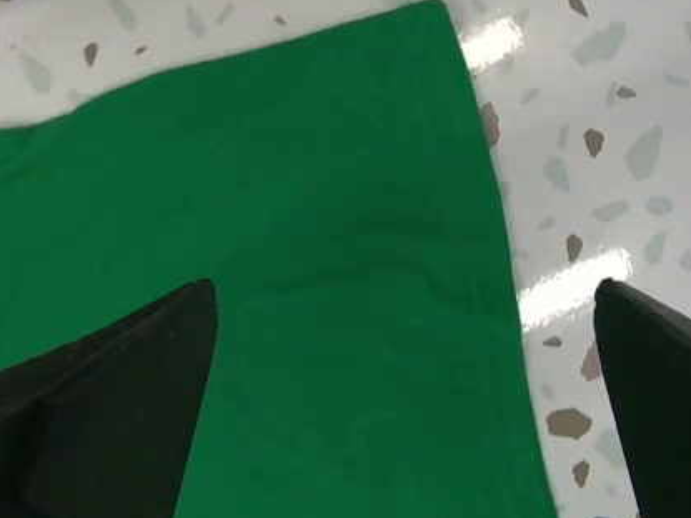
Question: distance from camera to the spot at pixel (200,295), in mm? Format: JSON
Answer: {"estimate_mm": 142}

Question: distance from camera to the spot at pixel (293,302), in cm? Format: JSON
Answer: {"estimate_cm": 31.3}

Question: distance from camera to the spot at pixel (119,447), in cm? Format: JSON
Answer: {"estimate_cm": 10.5}

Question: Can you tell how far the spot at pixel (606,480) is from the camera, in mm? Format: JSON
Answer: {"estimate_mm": 311}

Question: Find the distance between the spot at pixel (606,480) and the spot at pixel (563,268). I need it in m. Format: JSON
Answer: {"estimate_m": 0.107}

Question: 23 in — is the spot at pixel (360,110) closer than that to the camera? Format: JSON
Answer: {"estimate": true}

